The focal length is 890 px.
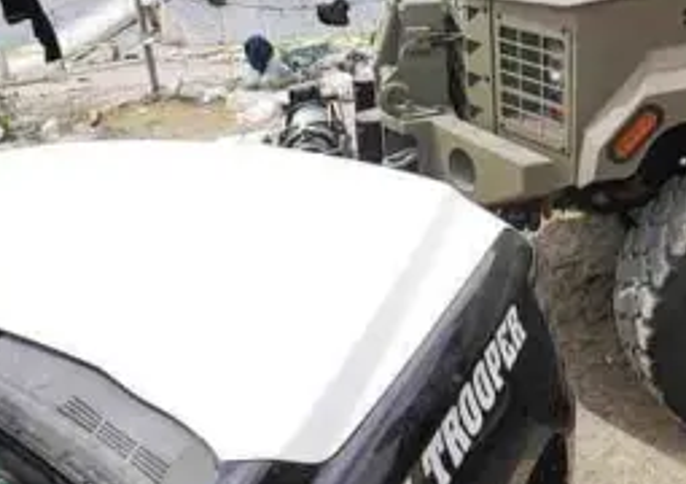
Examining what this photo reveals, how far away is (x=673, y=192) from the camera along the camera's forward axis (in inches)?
104

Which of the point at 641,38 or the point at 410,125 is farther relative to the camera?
the point at 410,125

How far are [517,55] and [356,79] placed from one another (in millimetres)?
1004

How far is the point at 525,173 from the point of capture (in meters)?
2.68

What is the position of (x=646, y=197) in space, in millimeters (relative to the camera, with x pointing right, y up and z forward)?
(1045, 148, 2937)

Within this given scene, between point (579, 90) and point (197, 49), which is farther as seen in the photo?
point (197, 49)

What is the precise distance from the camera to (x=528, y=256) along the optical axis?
5.59 feet

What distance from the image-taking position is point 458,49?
10.3ft

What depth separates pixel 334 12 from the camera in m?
4.78

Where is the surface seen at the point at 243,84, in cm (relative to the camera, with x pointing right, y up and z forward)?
(-91, 151, 866)

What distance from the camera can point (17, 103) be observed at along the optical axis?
9.07 metres

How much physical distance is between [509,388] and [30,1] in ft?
28.3

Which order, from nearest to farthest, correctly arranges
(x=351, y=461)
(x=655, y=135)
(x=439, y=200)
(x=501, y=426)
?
(x=351, y=461) < (x=501, y=426) < (x=439, y=200) < (x=655, y=135)

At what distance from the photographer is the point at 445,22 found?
322 centimetres

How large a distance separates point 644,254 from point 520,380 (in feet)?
4.05

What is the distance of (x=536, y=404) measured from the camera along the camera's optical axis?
1.60 m

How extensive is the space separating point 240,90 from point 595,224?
4.98 meters

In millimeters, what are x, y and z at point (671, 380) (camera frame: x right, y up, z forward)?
(1009, -432, 2656)

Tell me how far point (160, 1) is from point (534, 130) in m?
8.39

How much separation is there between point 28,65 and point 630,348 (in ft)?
33.1

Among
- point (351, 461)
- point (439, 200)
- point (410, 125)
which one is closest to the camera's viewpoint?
point (351, 461)

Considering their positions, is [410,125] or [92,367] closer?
[92,367]

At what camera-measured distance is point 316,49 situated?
9272 mm
